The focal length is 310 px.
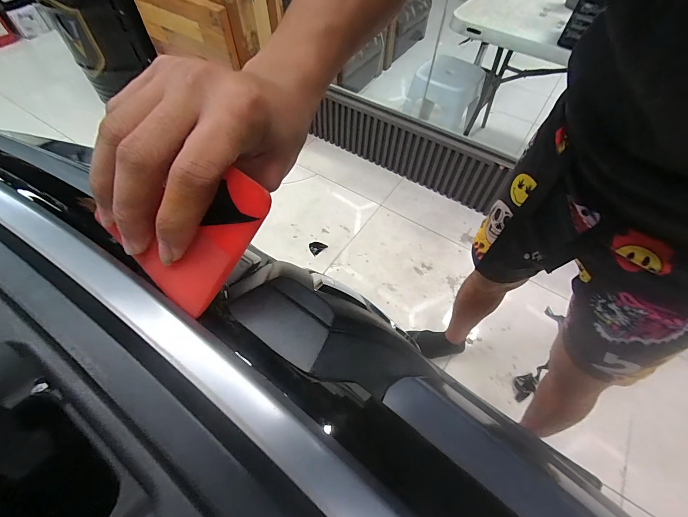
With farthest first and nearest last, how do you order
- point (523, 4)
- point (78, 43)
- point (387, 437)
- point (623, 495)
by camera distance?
point (78, 43) → point (523, 4) → point (623, 495) → point (387, 437)

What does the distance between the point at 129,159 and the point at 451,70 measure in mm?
1653

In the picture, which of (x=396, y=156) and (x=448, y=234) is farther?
(x=396, y=156)

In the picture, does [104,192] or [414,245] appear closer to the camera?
[104,192]

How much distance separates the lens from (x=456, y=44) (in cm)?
204.3

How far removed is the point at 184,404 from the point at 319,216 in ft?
4.522

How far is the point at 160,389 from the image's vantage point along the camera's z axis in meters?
0.127

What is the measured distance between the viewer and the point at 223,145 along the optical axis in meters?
0.145

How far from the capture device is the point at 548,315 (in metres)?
1.256

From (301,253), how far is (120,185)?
126.7 centimetres

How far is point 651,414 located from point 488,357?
538mm

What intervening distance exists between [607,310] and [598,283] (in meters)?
0.046

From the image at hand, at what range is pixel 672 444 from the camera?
1.020 meters

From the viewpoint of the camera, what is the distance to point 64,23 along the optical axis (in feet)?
4.772

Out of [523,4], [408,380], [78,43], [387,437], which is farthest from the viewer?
[78,43]

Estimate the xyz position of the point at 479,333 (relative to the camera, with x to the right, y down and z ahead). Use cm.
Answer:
(51.8, 28.6, 119.2)

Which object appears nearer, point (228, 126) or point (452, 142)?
point (228, 126)

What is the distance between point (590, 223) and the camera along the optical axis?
45.3cm

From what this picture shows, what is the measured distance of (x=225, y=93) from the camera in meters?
0.149

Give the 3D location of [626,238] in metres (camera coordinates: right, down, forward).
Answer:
(0.394, -0.028, 0.436)

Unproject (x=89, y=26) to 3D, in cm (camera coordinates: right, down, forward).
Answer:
(-118.9, -108.5, 146.3)

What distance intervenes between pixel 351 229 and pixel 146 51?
55.36 inches

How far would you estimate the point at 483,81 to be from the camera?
144.0 cm
